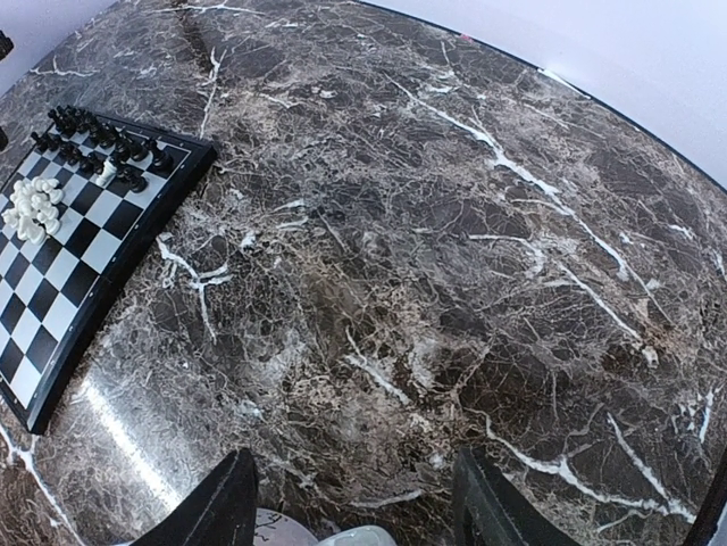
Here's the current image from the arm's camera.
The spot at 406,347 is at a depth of 236 mm.
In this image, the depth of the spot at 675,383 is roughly 202 mm.
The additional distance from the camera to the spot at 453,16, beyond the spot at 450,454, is 180 mm.
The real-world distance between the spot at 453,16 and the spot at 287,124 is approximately 257 mm.
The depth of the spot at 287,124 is 327 mm.
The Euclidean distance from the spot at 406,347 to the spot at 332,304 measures 55 mm.
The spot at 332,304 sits 253 mm from the camera.
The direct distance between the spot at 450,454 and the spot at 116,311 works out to 260 mm.
